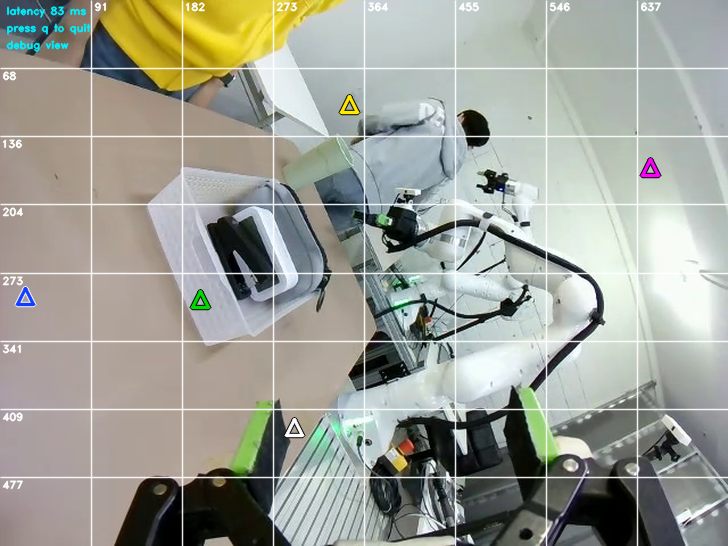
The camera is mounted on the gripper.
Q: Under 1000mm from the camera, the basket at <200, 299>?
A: Yes.
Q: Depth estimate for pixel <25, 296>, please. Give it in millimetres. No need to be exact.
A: ~264mm.
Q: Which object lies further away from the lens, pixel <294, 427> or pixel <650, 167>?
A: Pixel <650, 167>.
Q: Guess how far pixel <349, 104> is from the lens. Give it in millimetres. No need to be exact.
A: ~3441mm.
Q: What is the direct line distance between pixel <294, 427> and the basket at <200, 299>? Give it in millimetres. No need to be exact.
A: ~247mm.
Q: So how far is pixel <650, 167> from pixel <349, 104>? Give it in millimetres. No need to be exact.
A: ~2516mm.
